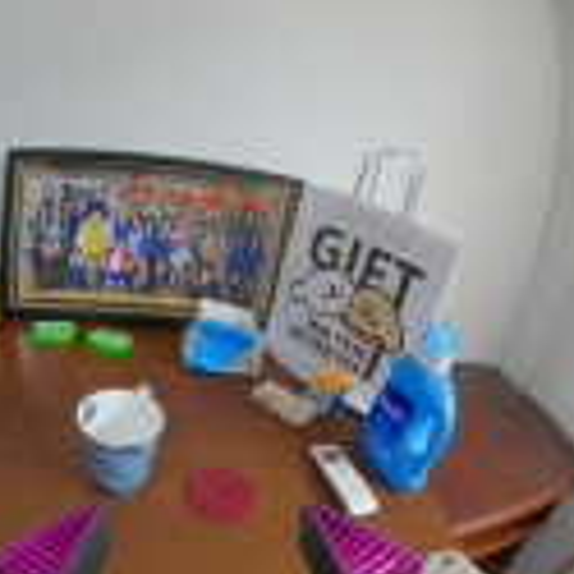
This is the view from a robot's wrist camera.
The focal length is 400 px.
Q: I'd like the distance from the camera to the flat dark-red disc. Report lengths in mm. Answer in a sentence.
A: The depth is 438 mm.
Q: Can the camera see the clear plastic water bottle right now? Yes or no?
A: No.
Q: From the camera, how far is the white paper bag seen at 365,287, in mm? Tell me briefly.
A: Maybe 669 mm.
Q: the depth at the blue plastic jug-like bottle, in mm? Tell me briefly.
A: About 528 mm.
Q: In this picture, how far from the camera is the surface at 11,447, in mm? Answer in a sentence.
A: I'd say 393 mm.
Q: The framed group photograph seen at 144,231 is how far from the camera, in mm? Answer in a sentence.
A: The camera is 758 mm from the framed group photograph seen at 144,231.
